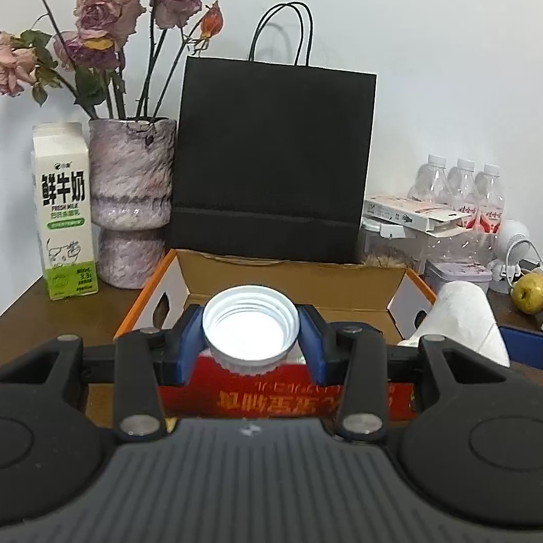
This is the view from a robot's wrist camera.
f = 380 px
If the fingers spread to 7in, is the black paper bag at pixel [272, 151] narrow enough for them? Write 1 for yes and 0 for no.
0
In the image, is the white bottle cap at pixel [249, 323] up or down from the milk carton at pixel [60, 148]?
Down
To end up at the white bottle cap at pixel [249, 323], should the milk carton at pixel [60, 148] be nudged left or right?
Right
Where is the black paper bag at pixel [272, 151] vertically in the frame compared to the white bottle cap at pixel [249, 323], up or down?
Up
